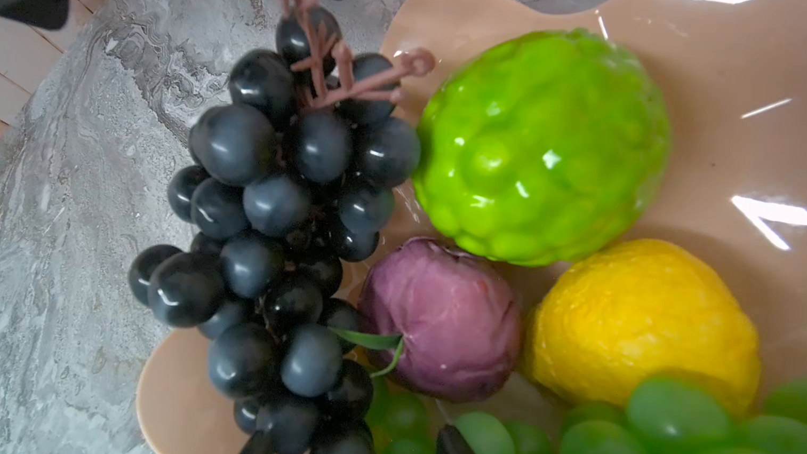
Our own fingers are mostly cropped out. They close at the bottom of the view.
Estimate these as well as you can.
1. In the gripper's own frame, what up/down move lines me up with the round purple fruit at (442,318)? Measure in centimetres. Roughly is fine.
2 centimetres up
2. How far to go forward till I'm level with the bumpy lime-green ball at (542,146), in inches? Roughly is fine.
1 inch
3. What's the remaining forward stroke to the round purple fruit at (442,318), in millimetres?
25 millimetres
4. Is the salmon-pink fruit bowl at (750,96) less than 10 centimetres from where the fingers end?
no
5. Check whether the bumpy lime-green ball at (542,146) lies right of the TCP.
yes
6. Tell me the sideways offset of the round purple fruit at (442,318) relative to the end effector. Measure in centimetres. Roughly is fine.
3 centimetres to the right
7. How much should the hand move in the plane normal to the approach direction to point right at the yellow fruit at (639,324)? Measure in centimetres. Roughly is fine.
7 centimetres to the right / 3 centimetres up
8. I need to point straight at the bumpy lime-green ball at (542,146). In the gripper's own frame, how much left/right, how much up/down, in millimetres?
47 millimetres to the right / 68 millimetres up
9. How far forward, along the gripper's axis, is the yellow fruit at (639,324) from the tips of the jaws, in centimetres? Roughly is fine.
1 centimetre
